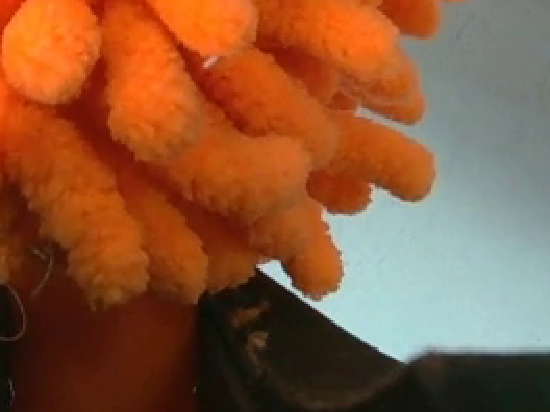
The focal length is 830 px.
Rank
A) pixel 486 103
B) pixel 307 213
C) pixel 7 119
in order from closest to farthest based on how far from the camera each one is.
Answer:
pixel 7 119 → pixel 307 213 → pixel 486 103

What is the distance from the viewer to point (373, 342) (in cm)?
39.8

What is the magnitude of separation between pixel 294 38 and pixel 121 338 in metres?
0.04

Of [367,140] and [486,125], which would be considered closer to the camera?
[367,140]

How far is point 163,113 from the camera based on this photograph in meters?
0.08

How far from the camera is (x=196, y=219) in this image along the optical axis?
9.9 centimetres

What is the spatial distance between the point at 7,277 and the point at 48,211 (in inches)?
0.58

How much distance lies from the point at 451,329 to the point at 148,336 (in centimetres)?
31.6

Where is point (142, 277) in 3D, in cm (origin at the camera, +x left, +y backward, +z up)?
(1.4, -8.8, -0.8)

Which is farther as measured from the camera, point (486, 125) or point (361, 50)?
point (486, 125)

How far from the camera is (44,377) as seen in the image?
0.333ft

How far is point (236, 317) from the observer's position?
0.09 m

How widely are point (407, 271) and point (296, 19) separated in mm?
310

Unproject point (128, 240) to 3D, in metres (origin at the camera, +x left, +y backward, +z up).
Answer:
(0.015, -0.087, -0.004)

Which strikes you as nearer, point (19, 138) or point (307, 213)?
point (19, 138)

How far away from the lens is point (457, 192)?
0.40 m

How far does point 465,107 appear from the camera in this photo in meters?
0.39

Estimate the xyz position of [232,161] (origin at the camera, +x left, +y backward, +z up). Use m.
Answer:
(0.005, -0.091, 0.005)

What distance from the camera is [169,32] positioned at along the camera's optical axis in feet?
0.28

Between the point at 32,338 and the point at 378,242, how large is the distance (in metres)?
0.30

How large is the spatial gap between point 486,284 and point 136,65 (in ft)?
1.11

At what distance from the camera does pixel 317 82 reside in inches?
4.04

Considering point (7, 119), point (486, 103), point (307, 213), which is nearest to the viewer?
point (7, 119)
